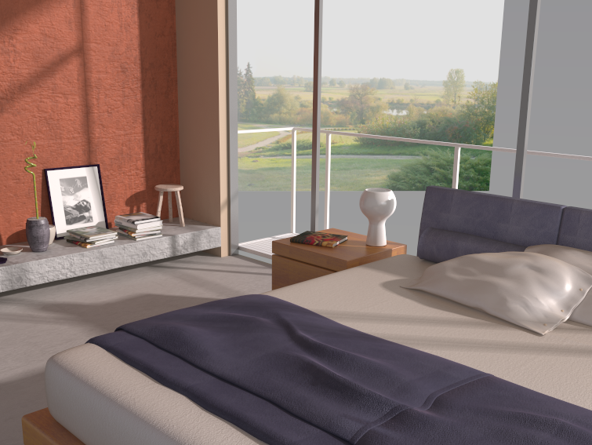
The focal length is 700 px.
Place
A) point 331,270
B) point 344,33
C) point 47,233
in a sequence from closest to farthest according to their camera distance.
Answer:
point 331,270 < point 47,233 < point 344,33

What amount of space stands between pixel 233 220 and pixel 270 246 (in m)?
0.40

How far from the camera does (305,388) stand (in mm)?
2241

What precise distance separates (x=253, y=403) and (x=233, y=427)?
135mm

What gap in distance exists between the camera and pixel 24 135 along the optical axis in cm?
532

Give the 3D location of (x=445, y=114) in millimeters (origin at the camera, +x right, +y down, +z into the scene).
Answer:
(4991, -3574, 23137)

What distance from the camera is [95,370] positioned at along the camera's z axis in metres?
2.45

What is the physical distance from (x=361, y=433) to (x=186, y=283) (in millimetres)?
3536

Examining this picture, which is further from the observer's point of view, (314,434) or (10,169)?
(10,169)

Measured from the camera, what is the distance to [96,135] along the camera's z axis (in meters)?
5.72

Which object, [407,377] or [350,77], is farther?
[350,77]

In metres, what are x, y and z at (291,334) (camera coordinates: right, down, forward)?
(-0.02, 0.43, 2.68)

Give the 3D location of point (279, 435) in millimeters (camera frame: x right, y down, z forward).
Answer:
(-47, 606, 1961)

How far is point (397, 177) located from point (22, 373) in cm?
2045

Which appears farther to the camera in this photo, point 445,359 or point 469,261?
point 469,261

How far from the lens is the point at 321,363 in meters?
2.41

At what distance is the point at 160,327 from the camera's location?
2736 mm

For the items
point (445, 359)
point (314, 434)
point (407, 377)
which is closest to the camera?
point (314, 434)

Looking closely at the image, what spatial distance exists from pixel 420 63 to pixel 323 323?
2100 cm

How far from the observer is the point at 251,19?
72.1 feet

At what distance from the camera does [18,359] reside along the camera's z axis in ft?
12.9

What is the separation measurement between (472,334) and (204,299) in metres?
2.57

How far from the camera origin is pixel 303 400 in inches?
84.6
